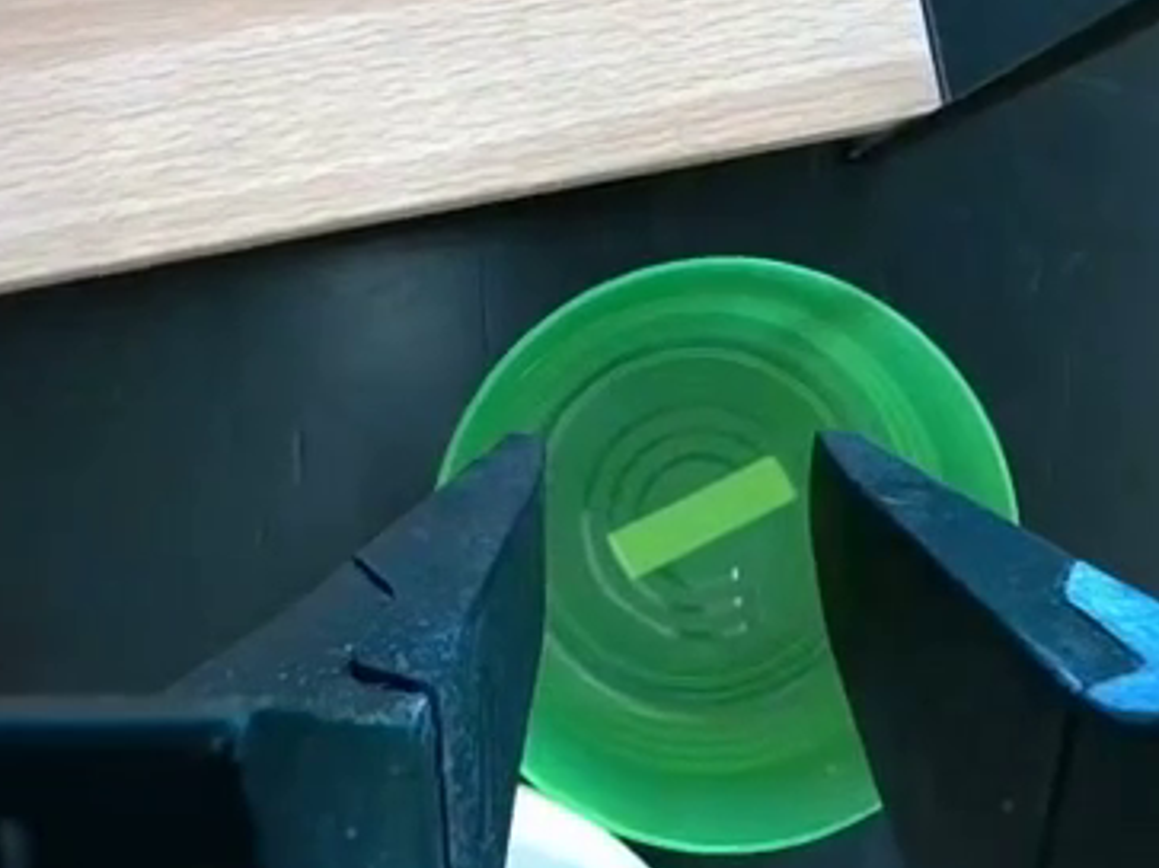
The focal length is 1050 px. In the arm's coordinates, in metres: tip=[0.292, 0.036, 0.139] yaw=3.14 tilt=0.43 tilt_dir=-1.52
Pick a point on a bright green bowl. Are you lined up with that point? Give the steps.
Bright green bowl: pixel (726, 537)
Going straight down, the gripper lands at: (670, 434)
Offset right in the image ≈ 0.013 m
Offset up in the image ≈ -0.024 m
Image right, in the arm's axes = (cos(yaw), sin(yaw)) = (cos(3.14), sin(3.14)) = (-1.000, 0.002)
Image up, in the arm's axes = (-sin(yaw), cos(yaw)) = (-0.002, -1.000)
Move = offset right × image right + offset up × image up = 0.013 × (-1.000, 0.002) + (-0.024) × (-0.002, -1.000) = (-0.013, 0.024) m
New position = tip + move = (0.292, 0.036) + (-0.013, 0.024) = (0.279, 0.060) m
Distance to move = √((-0.013)² + 0.024²) = 0.027 m
Lined up (within 0.02 m)? 0.027 ≥ 0.02, so no
